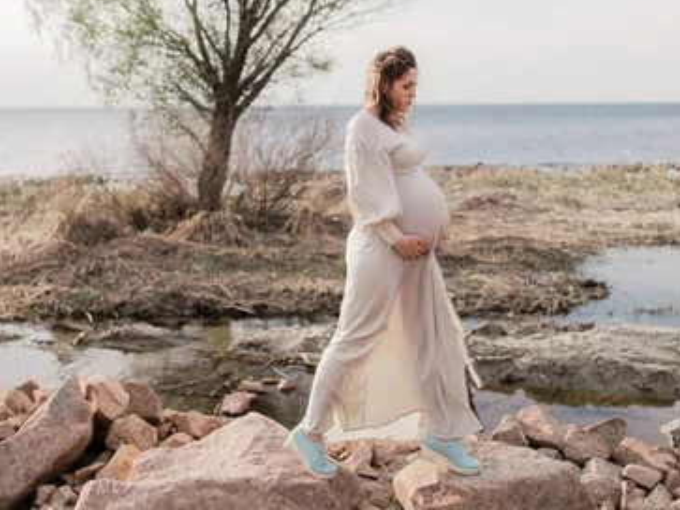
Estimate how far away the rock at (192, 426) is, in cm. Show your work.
Edge pixels: (163, 411), (219, 427)
True size ≈ 38.6 cm
Size in pixels = √((219 - 163)² + (427 - 411)²) = 58 px
Focal length ≈ 870 px
Distance from the camera = focal length × true size / size in pixels = 870 × 38.6 / 58 = 579.0 cm
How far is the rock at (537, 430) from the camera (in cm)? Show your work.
Edge pixels: (520, 409), (561, 448)
True size ≈ 36.7 cm
Size in pixels = √((561 - 520)² + (448 - 409)²) = 57 px
Distance from the camera = focal length × true size / size in pixels = 870 × 36.7 / 57 = 560.2 cm
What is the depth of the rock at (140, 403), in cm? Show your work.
Edge pixels: (122, 385), (162, 404)
True size ≈ 29.6 cm
Size in pixels = √((162 - 122)² + (404 - 385)²) = 44 px
Distance from the camera = focal length × true size / size in pixels = 870 × 29.6 / 44 = 585.3 cm
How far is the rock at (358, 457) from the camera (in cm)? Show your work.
Edge pixels: (363, 440), (363, 477)
True size ≈ 21.7 cm
Size in pixels = 477 - 440 = 37 px
Distance from the camera = focal length × true size / size in pixels = 870 × 21.7 / 37 = 510.2 cm
